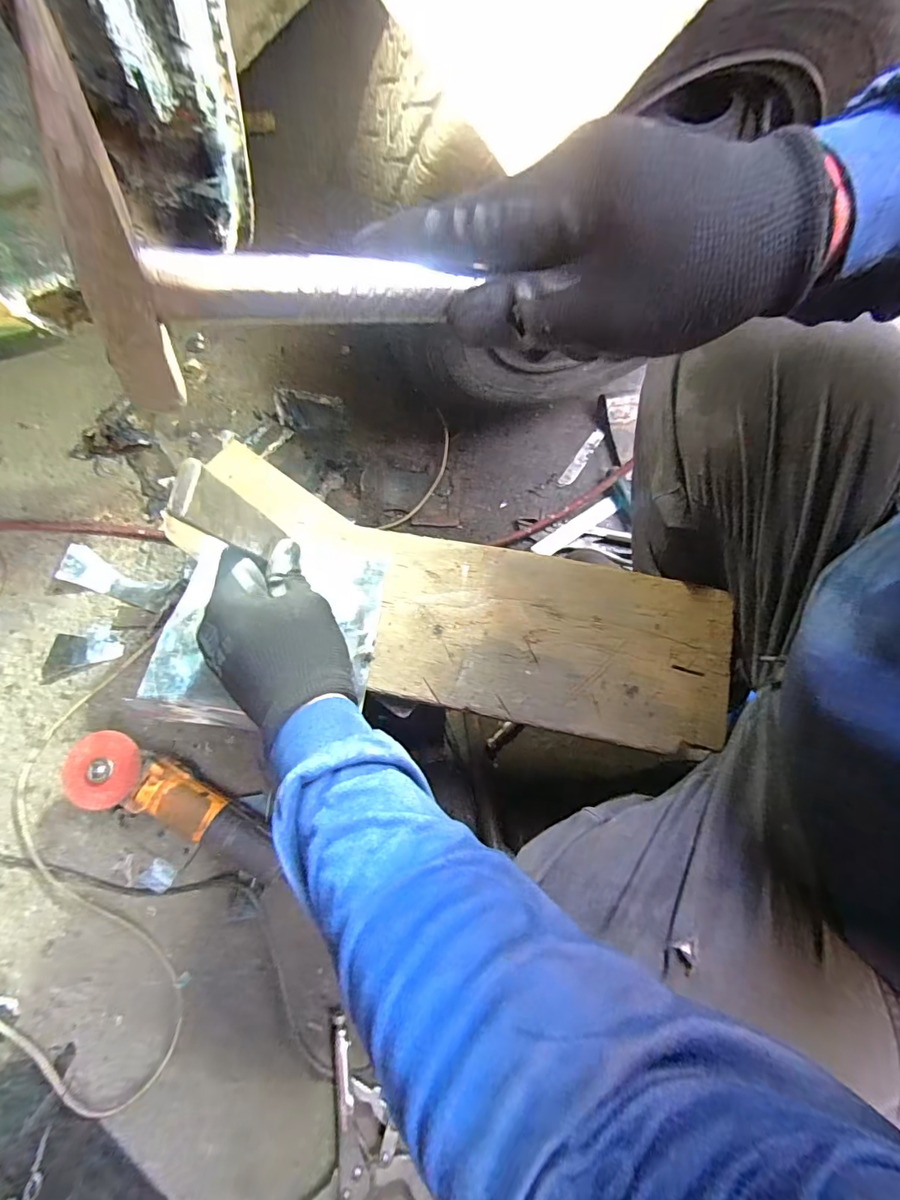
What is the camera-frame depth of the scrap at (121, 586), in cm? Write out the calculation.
Edges: (61, 559), (176, 598)
True size across the view ~ 17.3 cm
Size in the image = sqrt((176 - 61)**2 + (598 - 559)**2) = 121 px
Focal length ~ 480 px
Distance = focal length * true size / size in the image = 480 * 17.3 / 121 = 68.6 cm
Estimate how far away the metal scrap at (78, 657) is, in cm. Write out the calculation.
Edges: (41, 673), (124, 644)
True size across the view ~ 12.5 cm
Size in the image = sqrt((124 - 41)**2 + (673 - 644)**2) = 88 px
Distance = focal length * true size / size in the image = 480 * 12.5 / 88 = 68.2 cm
